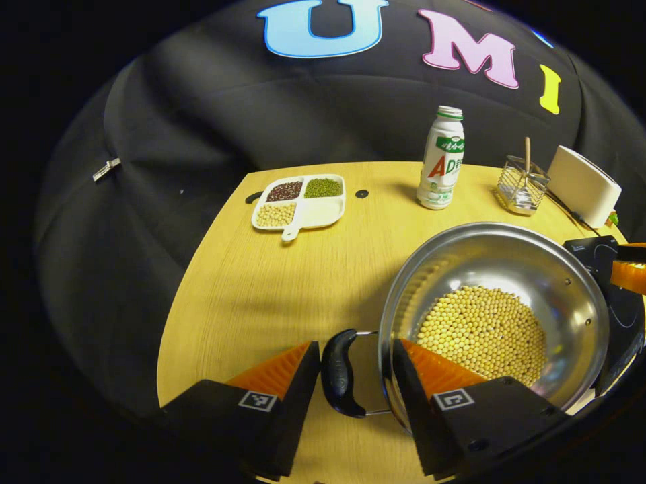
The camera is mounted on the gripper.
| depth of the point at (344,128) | 48.8 cm |
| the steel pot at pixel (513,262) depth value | 18.1 cm |
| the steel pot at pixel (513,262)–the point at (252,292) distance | 32.9 cm |
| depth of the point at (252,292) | 25.8 cm |
